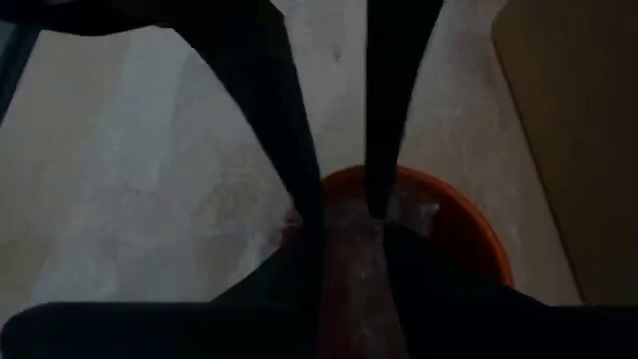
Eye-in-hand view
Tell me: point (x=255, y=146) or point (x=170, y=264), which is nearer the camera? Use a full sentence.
Weighing point (x=255, y=146) against point (x=170, y=264) for camera distance, the nearer is point (x=170, y=264).
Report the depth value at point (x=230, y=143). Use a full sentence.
Looking through the camera, point (x=230, y=143) is about 243 mm away.
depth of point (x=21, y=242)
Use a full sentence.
From the viewpoint of this photo, point (x=21, y=242) is 208 mm away.
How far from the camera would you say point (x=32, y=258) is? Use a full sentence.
The camera depth at point (x=32, y=258) is 205 mm.
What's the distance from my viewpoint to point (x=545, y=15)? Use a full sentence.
The distance from the camera to point (x=545, y=15) comes out to 232 mm.
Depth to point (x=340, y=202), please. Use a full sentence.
Point (x=340, y=202) sits 129 mm from the camera.
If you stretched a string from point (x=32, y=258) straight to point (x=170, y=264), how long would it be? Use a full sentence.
From point (x=32, y=258) to point (x=170, y=264) it is 87 mm.
